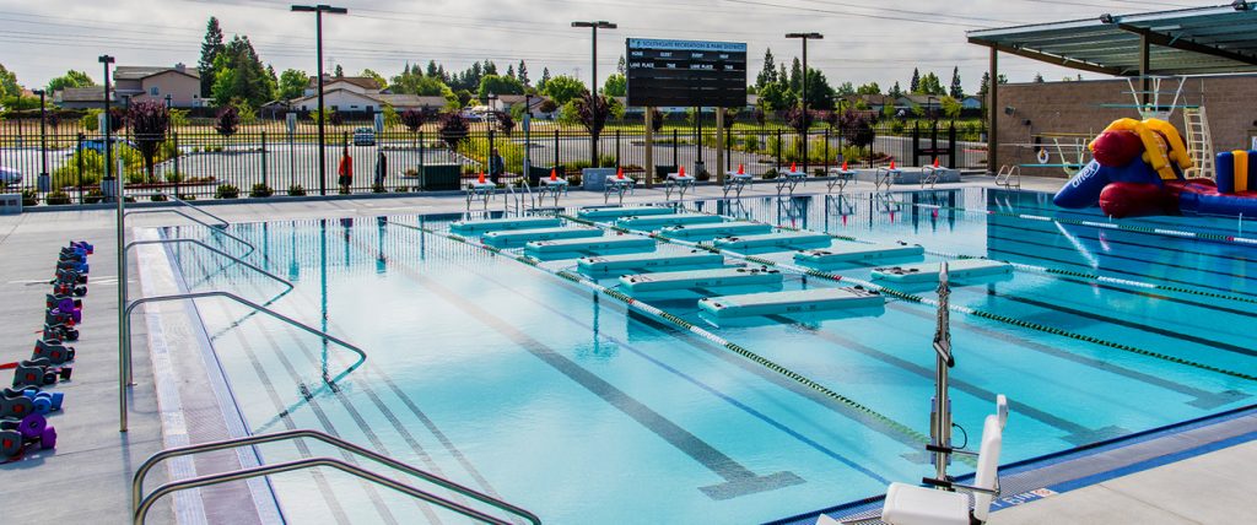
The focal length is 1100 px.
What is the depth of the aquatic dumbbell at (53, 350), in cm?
803.1
